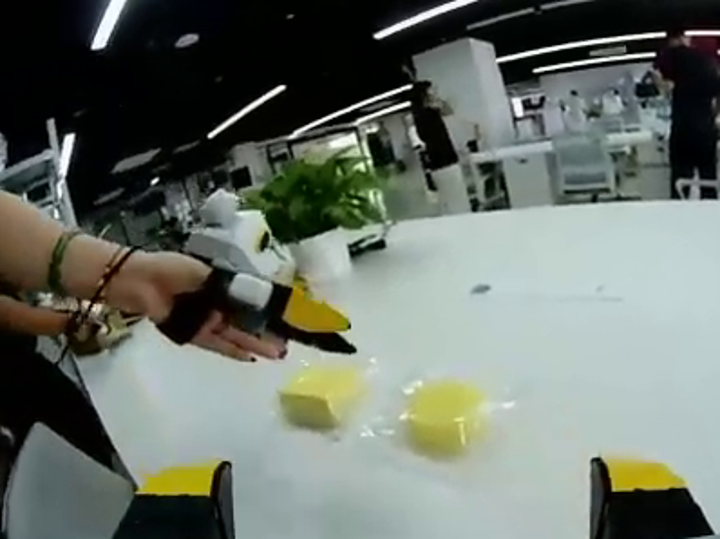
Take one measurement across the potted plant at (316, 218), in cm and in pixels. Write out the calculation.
True size ≈ 28.3 cm
Edge pixels: (284, 244), (373, 173)
Size in pixels = √((373 − 284)² + (244 − 173)²) = 114 px
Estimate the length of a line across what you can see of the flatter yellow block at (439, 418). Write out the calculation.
True size ≈ 7.5 cm
Edge pixels: (406, 416), (483, 421)
Size in pixels = √((483 − 406)² + (421 − 416)²) = 77 px
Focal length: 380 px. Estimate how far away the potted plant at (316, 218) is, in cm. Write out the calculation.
Depth = focal length × true size ÷ size in pixels = 380 × 28.3 ÷ 114 = 94.3 cm
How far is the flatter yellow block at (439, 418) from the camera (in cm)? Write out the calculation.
Depth = focal length × true size ÷ size in pixels = 380 × 7.5 ÷ 77 = 37.0 cm
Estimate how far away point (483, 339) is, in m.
0.52
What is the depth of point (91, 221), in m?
4.24
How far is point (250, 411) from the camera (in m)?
0.50
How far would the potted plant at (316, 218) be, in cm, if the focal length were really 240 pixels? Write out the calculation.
Depth = focal length × true size ÷ size in pixels = 240 × 28.3 ÷ 114 = 59.6 cm
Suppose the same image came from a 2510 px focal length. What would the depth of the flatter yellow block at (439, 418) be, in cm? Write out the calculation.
Depth = focal length × true size ÷ size in pixels = 2510 × 7.5 ÷ 77 = 244.5 cm
